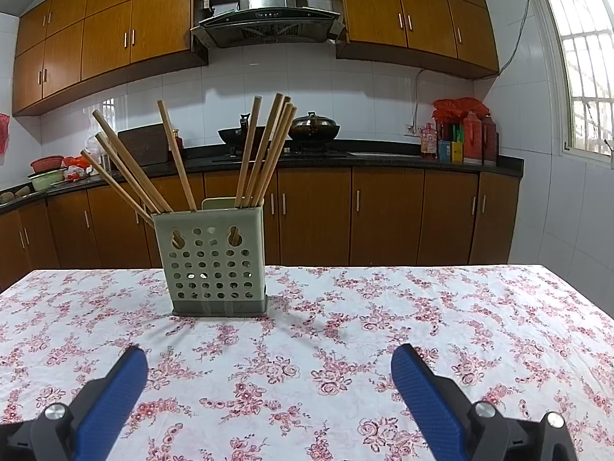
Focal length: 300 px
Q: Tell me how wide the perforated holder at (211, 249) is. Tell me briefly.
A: 130 millimeters, roughly.
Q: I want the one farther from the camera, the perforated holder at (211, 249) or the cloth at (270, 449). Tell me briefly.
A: My answer is the perforated holder.
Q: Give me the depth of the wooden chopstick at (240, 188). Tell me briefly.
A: 304 millimeters.
